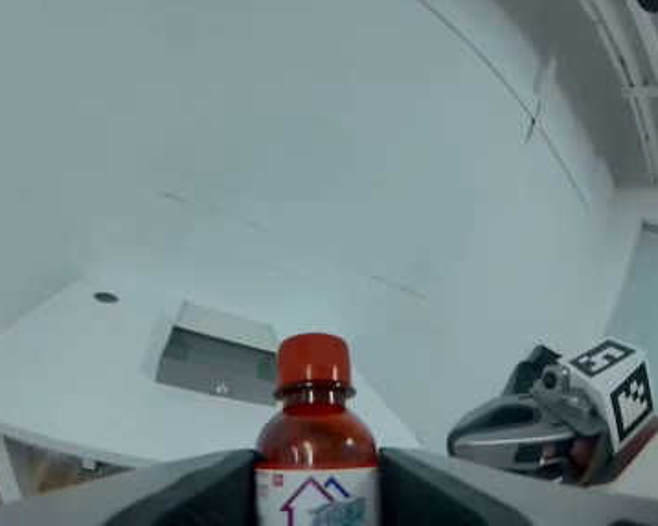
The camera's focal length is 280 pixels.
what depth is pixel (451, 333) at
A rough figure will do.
114 centimetres
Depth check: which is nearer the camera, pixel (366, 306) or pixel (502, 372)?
pixel (366, 306)
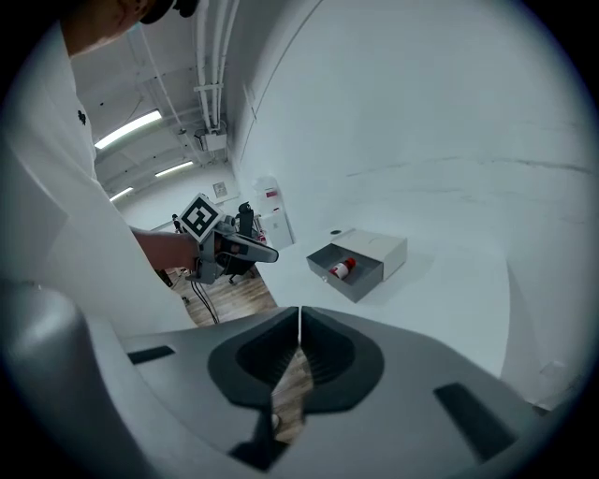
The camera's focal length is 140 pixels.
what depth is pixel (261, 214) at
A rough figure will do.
149 centimetres
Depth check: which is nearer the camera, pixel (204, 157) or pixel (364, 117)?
pixel (364, 117)
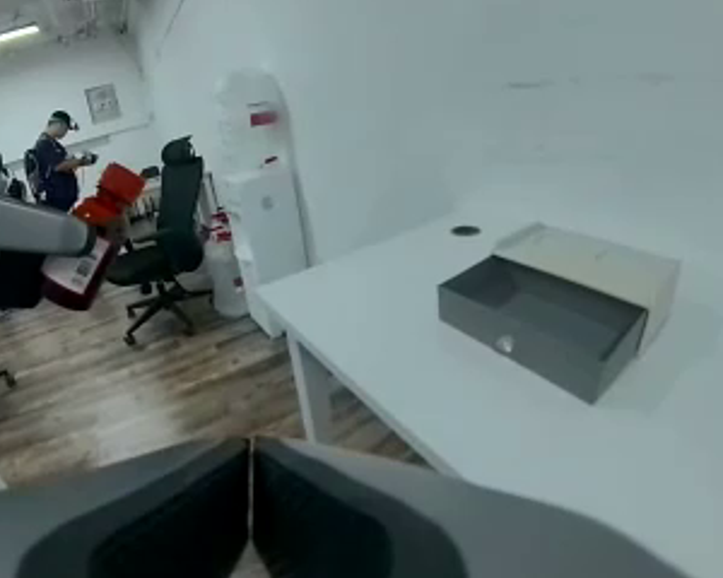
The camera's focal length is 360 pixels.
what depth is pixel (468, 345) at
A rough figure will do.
43 centimetres
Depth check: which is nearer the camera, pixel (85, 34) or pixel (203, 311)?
pixel (203, 311)
